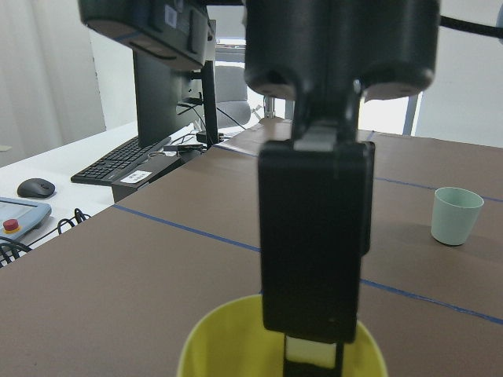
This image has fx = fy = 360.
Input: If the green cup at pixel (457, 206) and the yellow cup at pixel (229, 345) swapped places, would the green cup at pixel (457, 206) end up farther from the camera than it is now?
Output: no
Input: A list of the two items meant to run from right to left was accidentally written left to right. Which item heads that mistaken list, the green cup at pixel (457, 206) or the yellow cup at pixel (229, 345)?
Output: the yellow cup
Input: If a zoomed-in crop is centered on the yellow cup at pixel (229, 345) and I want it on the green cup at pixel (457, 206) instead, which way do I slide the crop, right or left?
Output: right
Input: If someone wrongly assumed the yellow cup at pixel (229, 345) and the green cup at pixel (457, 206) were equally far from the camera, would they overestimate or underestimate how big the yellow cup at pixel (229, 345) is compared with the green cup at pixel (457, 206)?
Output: overestimate
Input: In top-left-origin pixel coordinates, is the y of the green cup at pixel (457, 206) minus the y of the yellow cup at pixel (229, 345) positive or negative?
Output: negative
